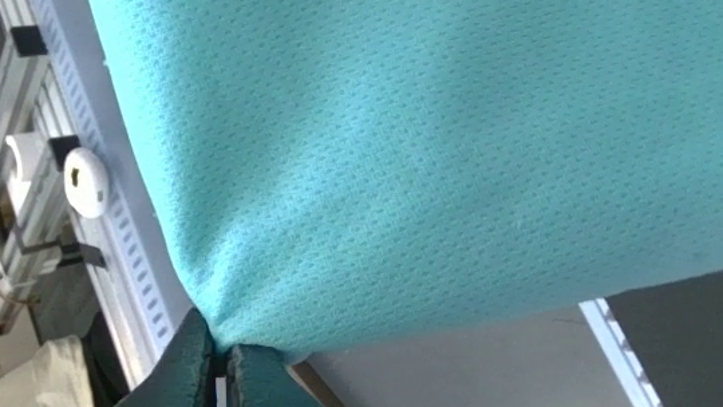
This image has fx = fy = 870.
(1) Tell me how far into the scene the spot at pixel <240, 390> sits, measured from the camera.
(A) 12.6 inches
(B) 2.1 inches
(C) 6.9 inches
(D) 3.8 inches
Solution: D
(2) the camera and the spot at pixel <591, 133> more than 8 inches apart?
(A) No
(B) Yes
Solution: A
(3) camera to the spot at pixel <177, 209> distance pls
(A) 4.9 inches
(B) 2.6 inches
Solution: A
(4) Tell me the distance from the viewpoint to the spot at pixel <15, 241>.
(A) 16.0 inches
(B) 64.1 inches
(C) 32.0 inches
(D) 128.6 inches
Solution: C
(5) Depth to the spot at pixel <35, 30>, please.
(A) 20.1 inches
(B) 28.4 inches
(C) 56.4 inches
(D) 40.0 inches
Solution: B
(6) Who is nearer to the camera, the spot at pixel <718, 210> or the spot at pixel <271, 382>?
(A) the spot at pixel <718, 210>
(B) the spot at pixel <271, 382>
Solution: B
(7) How far is the spot at pixel <591, 133> from the spot at pixel <177, 209>?
(A) 4.4 inches
(B) 2.5 inches
(C) 1.4 inches
Solution: B
(8) distance from the spot at pixel <718, 210> to the spot at pixel <240, 390>?
(A) 3.3 inches
(B) 6.9 inches
Solution: A
